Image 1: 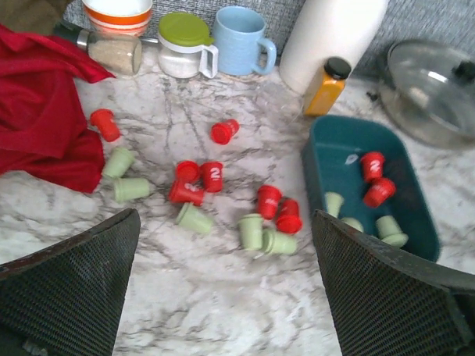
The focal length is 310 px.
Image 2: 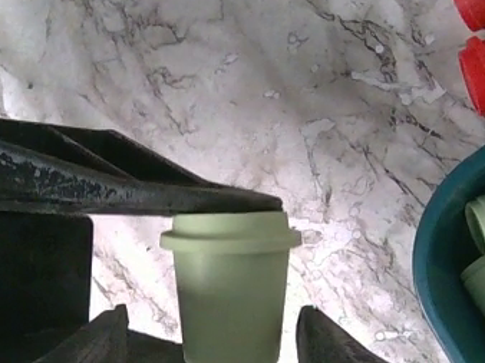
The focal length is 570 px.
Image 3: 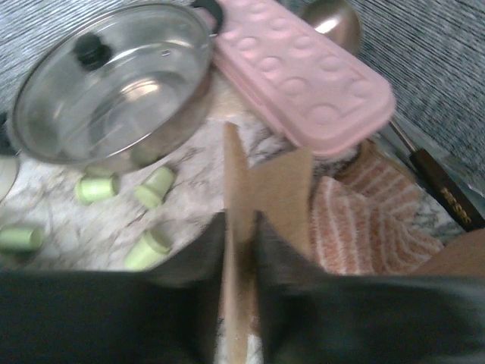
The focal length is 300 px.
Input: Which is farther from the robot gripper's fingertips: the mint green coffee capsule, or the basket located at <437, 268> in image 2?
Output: the basket
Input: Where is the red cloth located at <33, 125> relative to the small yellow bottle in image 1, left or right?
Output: left
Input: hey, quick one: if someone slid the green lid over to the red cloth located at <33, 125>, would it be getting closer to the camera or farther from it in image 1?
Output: closer
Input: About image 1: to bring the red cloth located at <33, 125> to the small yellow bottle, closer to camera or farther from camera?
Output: farther
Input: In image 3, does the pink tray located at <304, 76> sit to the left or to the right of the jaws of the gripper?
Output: right
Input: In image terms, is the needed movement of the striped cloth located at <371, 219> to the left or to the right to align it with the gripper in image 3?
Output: left
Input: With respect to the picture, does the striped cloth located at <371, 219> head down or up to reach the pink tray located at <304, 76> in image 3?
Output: up
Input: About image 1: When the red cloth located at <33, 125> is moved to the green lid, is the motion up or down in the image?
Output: up
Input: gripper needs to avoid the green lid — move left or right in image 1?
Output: right
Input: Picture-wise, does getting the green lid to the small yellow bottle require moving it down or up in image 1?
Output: down
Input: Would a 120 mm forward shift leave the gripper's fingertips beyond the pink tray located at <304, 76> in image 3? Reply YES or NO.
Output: NO
